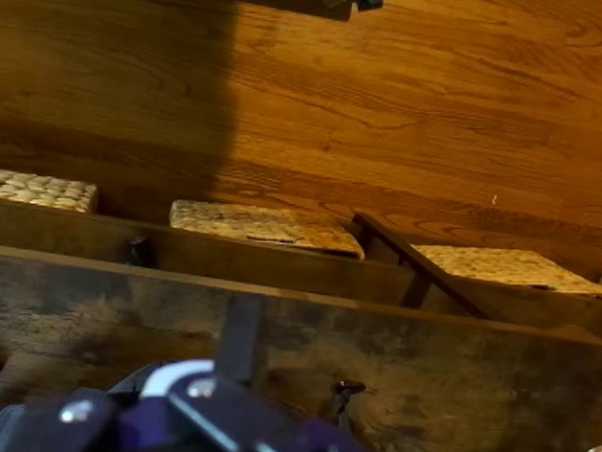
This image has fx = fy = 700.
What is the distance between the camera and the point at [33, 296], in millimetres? ~656 millimetres
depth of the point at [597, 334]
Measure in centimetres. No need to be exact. ~118 centimetres
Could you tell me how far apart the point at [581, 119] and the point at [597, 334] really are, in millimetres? ~593 millimetres
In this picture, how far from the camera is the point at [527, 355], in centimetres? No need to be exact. ~76 centimetres
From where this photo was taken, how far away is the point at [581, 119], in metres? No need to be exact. ~1.57 metres
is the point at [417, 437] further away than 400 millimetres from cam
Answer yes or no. Yes
